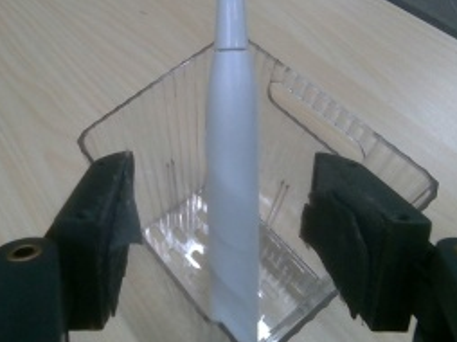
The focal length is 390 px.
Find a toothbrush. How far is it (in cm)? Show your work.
Location: (231, 114)
Edge pixels: (206, 144), (256, 143)
Span in the image = sqrt((256 - 206)**2 + (144 - 143)**2) = 50 px
Physical span ~ 2.2 cm
Distance = focal length * physical span / span in the image = 390 * 2.2 / 50 = 17.2 cm
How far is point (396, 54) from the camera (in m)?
0.345
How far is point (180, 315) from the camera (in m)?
0.221
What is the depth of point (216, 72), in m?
0.169
